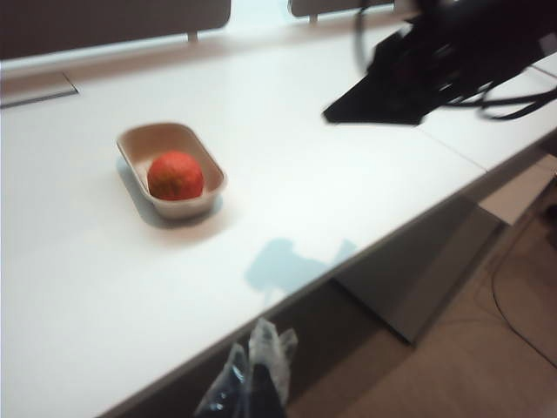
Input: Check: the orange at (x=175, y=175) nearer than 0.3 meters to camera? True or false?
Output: false
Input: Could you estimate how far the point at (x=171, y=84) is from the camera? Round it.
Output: 79 centimeters, roughly.
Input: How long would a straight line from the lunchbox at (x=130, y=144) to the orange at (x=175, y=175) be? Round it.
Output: 13 centimeters or so.
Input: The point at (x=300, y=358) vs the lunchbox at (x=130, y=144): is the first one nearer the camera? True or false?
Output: false
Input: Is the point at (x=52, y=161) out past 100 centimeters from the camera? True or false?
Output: false
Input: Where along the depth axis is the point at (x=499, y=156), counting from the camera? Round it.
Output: I'd estimate 77 centimeters.
